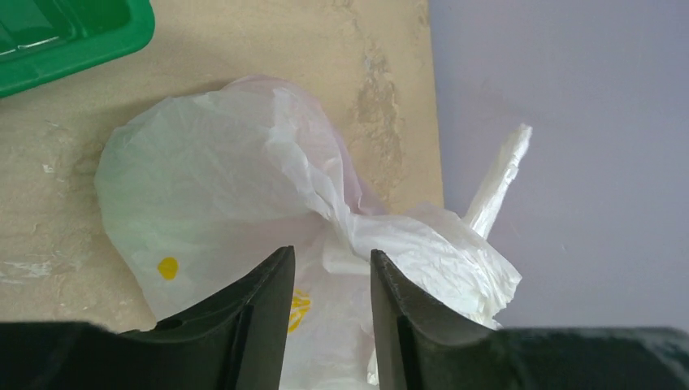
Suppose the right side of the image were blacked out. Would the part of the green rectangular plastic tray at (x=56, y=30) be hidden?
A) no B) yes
A
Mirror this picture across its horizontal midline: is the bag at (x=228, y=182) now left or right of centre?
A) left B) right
A
